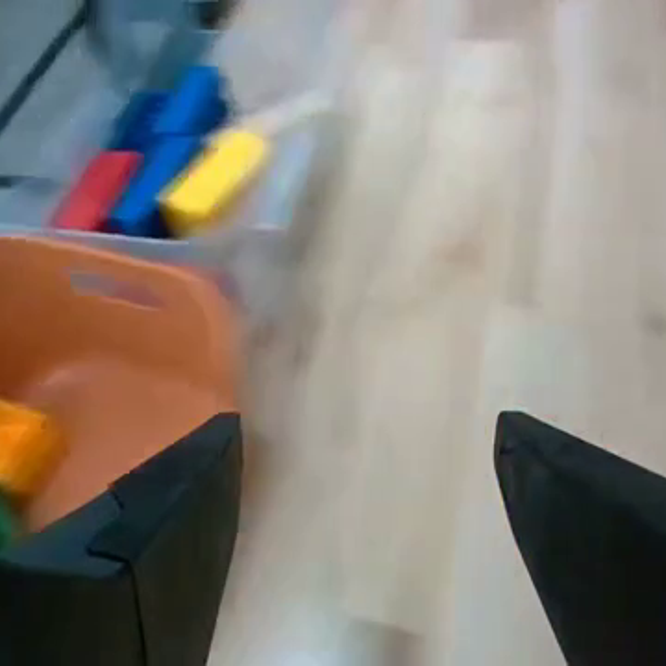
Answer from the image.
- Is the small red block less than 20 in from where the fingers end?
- Yes
